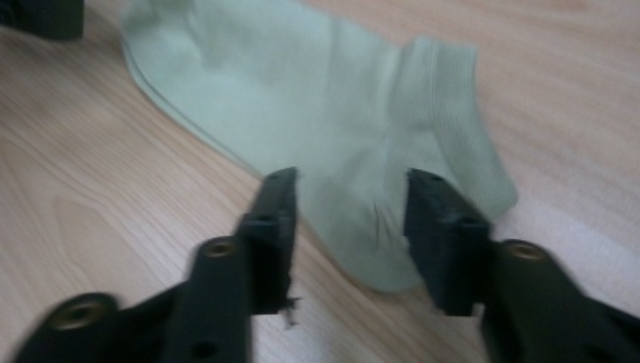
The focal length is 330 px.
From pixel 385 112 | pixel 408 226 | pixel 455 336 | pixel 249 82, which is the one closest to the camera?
pixel 408 226

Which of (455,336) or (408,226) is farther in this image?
(455,336)

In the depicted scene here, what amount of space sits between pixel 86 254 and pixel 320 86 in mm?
131

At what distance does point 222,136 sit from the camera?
158 millimetres

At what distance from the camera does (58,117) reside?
178 mm

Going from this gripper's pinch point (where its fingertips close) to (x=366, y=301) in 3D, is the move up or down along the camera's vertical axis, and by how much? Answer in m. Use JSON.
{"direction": "down", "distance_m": 0.039}

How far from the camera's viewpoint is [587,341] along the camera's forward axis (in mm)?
47

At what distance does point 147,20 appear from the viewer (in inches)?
7.03

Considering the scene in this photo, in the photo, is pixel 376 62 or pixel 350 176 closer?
pixel 350 176

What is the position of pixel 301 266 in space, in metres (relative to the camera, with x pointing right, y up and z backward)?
(-0.007, -0.035, -0.133)

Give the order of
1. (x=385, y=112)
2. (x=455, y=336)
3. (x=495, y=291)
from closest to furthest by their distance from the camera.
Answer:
(x=495, y=291) → (x=455, y=336) → (x=385, y=112)

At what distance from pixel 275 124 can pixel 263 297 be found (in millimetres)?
93

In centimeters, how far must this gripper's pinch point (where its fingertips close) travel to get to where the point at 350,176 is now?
1.2

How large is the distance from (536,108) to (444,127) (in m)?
0.061

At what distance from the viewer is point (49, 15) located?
12.6cm

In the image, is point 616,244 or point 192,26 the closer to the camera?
point 616,244

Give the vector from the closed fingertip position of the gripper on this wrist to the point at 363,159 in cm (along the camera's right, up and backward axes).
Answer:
(0.7, 1.5, -1.0)

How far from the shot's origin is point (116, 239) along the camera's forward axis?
14.8cm

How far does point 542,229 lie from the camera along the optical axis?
124mm

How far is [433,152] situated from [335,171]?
3.6 centimetres

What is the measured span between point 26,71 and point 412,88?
0.221 m

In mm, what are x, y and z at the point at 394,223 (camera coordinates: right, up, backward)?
(26, -14, -113)

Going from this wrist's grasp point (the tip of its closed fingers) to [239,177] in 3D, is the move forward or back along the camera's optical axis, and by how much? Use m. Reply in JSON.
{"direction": "forward", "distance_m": 0.038}

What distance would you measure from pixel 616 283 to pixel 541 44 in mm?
104

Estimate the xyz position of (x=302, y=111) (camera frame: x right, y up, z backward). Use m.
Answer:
(-0.008, 0.032, -0.151)

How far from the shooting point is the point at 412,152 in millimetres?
113

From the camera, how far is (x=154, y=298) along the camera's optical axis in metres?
0.066
